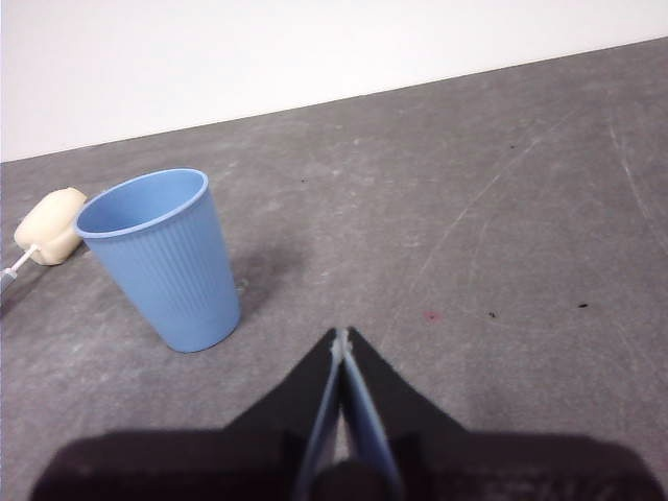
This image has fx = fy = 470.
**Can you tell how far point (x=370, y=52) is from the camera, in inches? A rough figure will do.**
28 inches

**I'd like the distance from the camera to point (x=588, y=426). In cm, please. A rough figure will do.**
22 centimetres

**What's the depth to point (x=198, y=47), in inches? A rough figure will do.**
28 inches

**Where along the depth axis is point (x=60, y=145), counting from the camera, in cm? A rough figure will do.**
83 centimetres

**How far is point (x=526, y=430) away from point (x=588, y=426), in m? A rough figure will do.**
0.03 metres

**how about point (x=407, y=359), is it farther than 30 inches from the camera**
No

